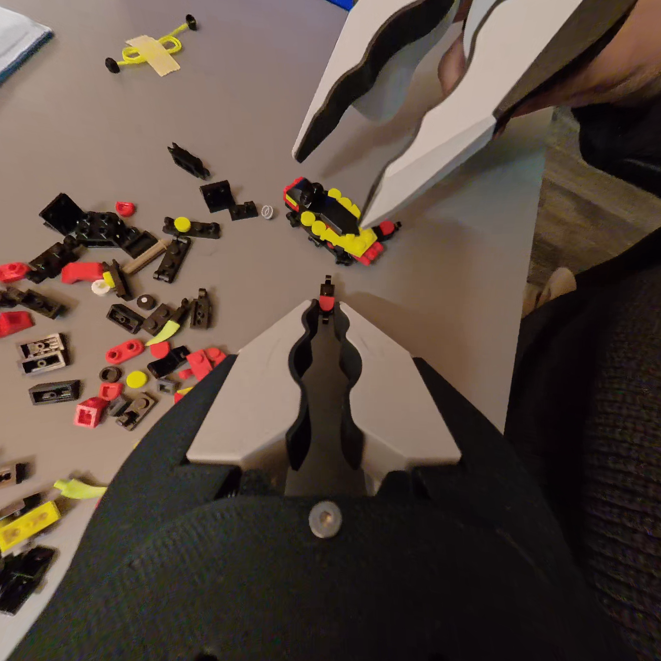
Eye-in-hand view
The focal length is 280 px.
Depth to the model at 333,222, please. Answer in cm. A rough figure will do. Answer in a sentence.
The model at 333,222 is at a depth of 15 centimeters.
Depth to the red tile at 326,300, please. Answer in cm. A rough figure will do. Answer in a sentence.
The red tile at 326,300 is at a depth of 15 centimeters.
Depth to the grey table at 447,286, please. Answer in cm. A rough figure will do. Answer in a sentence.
The grey table at 447,286 is at a depth of 19 centimeters.
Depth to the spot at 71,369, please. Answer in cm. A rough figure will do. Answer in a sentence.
The spot at 71,369 is at a depth of 13 centimeters.
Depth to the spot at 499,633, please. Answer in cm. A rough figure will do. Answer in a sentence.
The spot at 499,633 is at a depth of 4 centimeters.
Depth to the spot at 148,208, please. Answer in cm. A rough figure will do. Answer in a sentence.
The spot at 148,208 is at a depth of 16 centimeters.
